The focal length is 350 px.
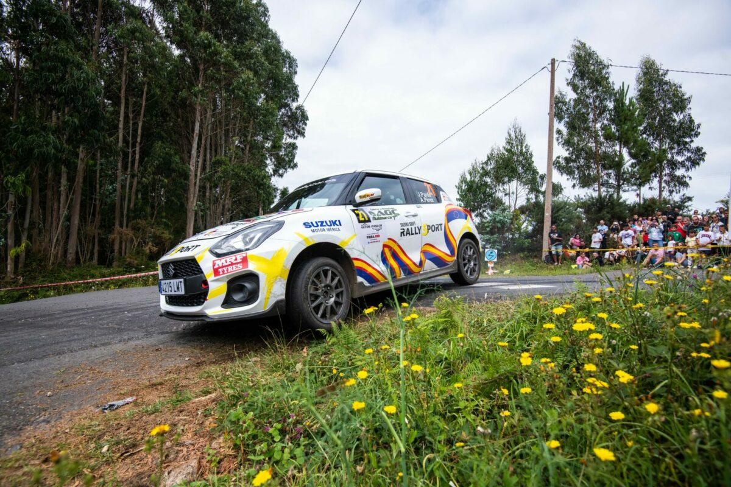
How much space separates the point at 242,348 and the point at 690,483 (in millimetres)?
2926

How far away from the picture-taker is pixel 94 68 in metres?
13.8

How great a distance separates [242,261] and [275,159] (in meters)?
25.8

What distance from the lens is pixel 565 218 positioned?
18.5 metres

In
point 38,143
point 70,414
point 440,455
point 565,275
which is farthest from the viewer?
point 38,143

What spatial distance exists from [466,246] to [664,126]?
37.2m

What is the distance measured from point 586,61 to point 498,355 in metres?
33.3

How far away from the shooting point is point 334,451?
147cm

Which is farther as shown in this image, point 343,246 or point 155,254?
point 155,254

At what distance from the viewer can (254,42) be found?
724 inches

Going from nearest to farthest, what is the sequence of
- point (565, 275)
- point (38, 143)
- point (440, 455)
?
point (440, 455) → point (565, 275) → point (38, 143)

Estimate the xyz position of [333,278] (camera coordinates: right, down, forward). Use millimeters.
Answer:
(-294, 322, 3209)

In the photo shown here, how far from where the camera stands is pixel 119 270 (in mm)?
14680

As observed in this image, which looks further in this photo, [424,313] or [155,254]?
[155,254]

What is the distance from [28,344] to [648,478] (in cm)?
496

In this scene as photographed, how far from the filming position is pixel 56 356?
3.13m

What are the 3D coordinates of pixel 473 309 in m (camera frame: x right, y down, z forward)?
(0.93, 0.57, 3.03)

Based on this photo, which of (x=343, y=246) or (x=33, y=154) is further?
(x=33, y=154)

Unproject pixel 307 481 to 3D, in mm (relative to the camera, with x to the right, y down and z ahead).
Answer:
(-224, 915, 1343)

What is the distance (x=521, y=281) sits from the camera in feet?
20.2

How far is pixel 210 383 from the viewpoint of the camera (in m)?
2.35

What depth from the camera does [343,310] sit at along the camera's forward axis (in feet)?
10.5

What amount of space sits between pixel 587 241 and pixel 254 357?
67.6 feet
